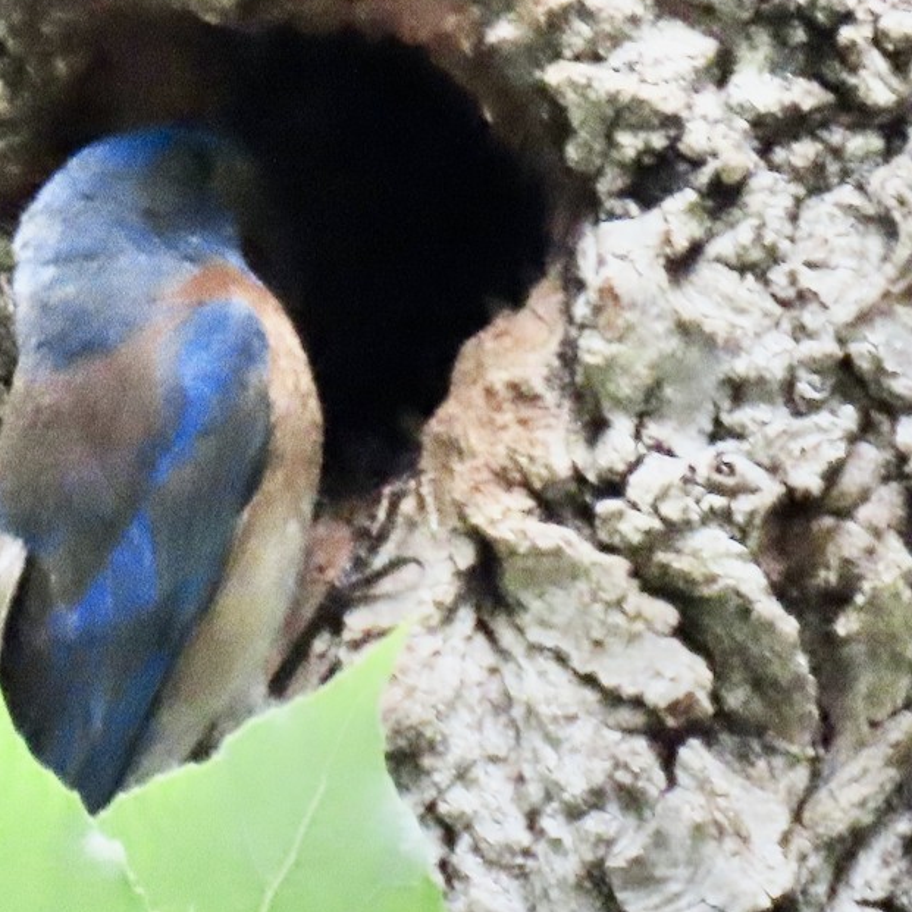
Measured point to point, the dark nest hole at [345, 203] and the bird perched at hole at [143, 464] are 111 millimeters apart.
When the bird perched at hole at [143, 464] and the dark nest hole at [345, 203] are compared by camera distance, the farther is the dark nest hole.
